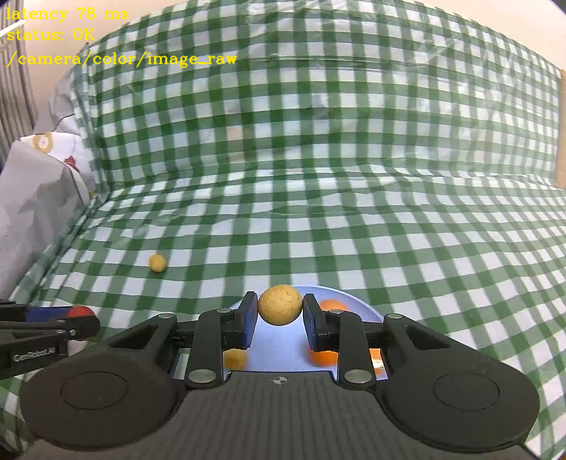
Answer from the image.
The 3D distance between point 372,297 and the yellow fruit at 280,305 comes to 21.6 cm.
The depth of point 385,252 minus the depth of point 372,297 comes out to 5.2 cm.
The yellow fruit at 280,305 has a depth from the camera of 13.3 cm.
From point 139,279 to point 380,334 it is 36.1 cm.
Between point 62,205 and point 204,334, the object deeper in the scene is point 62,205.
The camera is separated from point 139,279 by 35.1 cm.
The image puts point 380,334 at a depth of 8.8 cm.
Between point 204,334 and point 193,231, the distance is 36.4 cm.
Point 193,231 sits 42.1 cm from the camera.
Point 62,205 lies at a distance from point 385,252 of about 62.4 cm.
